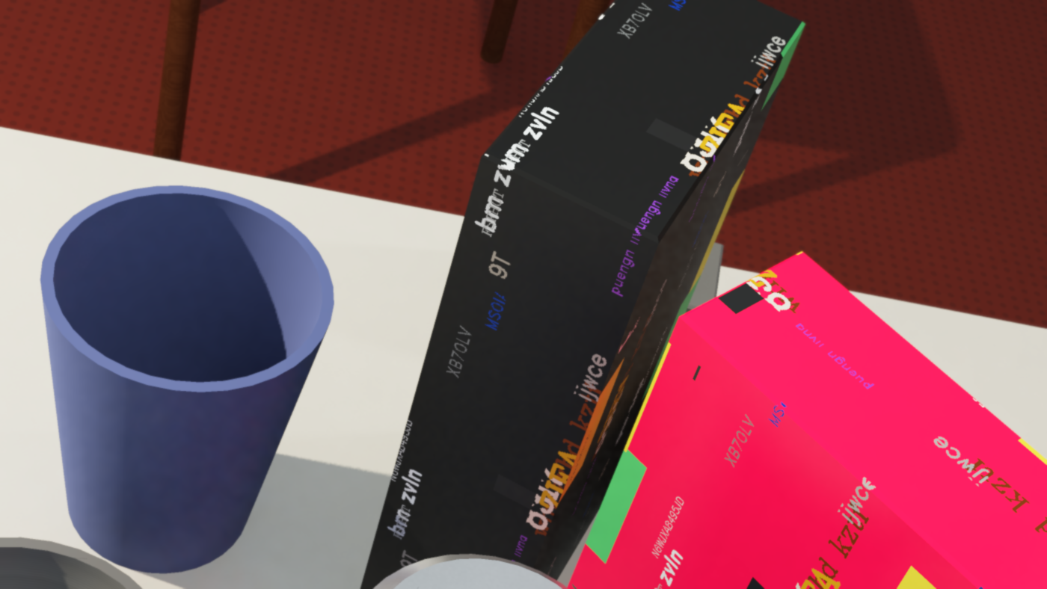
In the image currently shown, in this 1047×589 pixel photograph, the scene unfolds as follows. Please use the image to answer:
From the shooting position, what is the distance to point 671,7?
1.339ft

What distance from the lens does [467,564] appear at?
13.12 inches

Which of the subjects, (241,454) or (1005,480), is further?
(241,454)

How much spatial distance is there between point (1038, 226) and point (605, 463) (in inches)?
73.62

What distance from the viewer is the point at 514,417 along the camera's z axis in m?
0.395

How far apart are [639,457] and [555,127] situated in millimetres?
69

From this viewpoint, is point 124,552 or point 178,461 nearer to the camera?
point 178,461

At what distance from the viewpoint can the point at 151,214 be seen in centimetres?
45.9

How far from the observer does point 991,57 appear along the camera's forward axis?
97.88 inches

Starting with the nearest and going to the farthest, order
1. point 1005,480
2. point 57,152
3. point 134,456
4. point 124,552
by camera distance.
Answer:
point 1005,480
point 134,456
point 124,552
point 57,152

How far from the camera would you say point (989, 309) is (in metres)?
2.094

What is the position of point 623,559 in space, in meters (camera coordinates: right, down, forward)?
(0.021, 0.056, 0.376)

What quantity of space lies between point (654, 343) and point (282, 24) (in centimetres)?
179.3

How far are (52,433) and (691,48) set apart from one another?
0.220 metres

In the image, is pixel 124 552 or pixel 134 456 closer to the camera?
pixel 134 456

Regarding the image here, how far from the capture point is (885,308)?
2.045 feet

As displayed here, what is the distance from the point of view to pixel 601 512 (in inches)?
14.81

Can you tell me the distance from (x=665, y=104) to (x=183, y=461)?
0.149 meters

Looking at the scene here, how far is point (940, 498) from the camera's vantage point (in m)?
0.317

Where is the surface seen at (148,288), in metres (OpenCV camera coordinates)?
(-0.099, -0.002, 0.473)

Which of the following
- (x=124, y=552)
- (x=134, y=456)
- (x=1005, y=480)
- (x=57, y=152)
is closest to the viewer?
(x=1005, y=480)

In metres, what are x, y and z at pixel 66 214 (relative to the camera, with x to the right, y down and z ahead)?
(-0.144, -0.025, 0.564)

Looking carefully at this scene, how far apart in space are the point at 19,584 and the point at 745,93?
0.707 feet
